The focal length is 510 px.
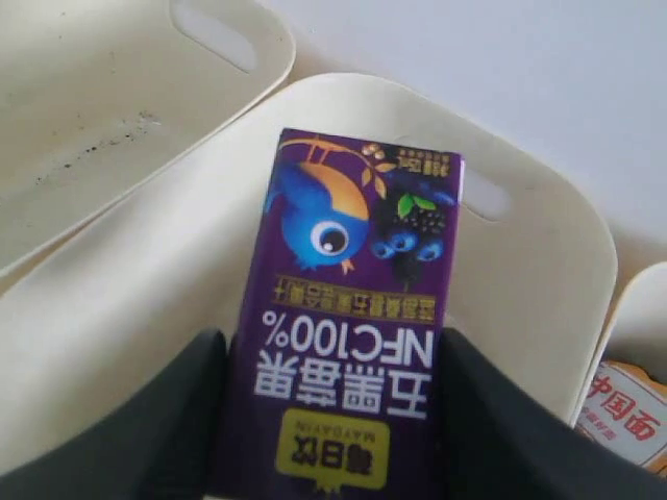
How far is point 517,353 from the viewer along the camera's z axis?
0.827 feet

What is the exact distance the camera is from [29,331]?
0.184 metres

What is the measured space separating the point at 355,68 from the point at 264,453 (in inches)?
10.35

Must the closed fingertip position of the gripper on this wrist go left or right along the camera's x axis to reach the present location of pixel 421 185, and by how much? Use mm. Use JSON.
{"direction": "right", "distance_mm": 20}

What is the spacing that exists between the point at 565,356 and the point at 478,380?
0.135 metres

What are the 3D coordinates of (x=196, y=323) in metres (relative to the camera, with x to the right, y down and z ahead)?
(-0.082, 0.058, 0.312)

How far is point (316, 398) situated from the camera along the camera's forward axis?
8.6 cm

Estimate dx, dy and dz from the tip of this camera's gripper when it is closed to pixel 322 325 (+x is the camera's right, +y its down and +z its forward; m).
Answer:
(-0.001, -0.013, -0.021)

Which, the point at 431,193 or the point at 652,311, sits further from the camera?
the point at 652,311

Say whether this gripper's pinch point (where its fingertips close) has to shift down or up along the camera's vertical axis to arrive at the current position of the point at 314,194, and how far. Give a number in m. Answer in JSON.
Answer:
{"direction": "up", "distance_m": 0.039}

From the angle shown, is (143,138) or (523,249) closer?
(523,249)

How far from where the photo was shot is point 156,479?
2.71 inches

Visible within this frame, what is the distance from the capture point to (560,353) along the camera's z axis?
210 mm

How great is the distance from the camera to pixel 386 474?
2.52 inches

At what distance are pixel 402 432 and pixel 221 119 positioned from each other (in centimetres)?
33.9

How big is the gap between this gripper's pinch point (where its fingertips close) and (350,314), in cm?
2.5

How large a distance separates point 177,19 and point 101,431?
1.104 feet

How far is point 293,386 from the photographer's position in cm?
9.3

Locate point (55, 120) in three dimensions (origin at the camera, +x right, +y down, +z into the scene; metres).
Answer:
(-0.199, -0.078, 0.375)

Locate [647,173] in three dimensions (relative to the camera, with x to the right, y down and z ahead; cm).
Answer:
(14.5, -2.5, 23.8)

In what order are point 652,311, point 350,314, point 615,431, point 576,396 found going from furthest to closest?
1. point 652,311
2. point 615,431
3. point 576,396
4. point 350,314

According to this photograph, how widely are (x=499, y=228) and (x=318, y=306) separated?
211 mm

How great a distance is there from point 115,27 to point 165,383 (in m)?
0.343

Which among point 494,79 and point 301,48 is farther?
point 301,48

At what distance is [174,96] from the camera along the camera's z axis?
1.310ft

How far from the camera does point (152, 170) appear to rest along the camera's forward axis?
398 mm

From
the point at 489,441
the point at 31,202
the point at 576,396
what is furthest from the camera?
the point at 31,202
